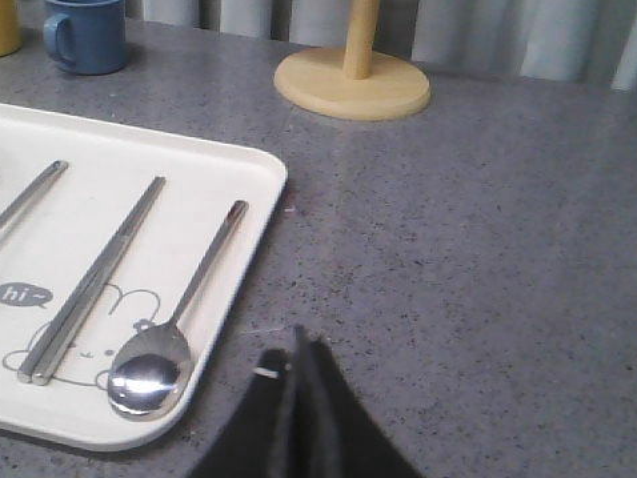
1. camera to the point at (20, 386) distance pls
~11.8 inches.
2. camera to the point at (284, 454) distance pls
~3.2 inches.
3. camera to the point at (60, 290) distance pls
~13.9 inches.
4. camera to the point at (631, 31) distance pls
~25.9 inches.
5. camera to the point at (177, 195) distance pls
~17.3 inches.
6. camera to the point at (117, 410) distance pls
~11.5 inches.
